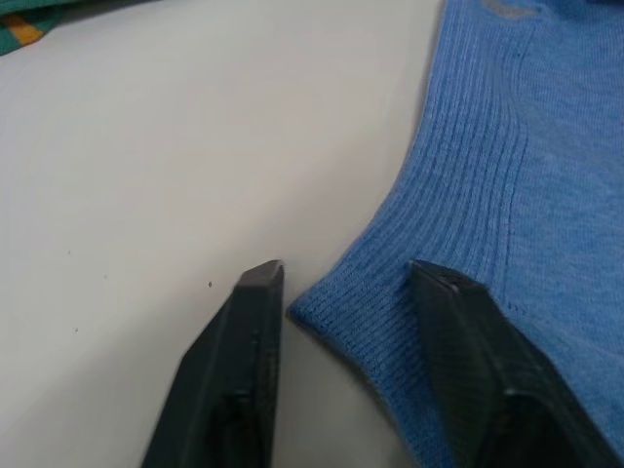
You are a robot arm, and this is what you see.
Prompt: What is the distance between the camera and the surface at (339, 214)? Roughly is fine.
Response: Looks like 12 cm.

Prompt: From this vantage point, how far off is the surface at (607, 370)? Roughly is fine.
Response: I'd estimate 9 cm.

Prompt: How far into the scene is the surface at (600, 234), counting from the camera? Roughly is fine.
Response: Maybe 11 cm.

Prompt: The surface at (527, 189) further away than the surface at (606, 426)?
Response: Yep

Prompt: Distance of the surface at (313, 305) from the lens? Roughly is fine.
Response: Roughly 9 cm.

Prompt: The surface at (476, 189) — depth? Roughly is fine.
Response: Depth: 11 cm.

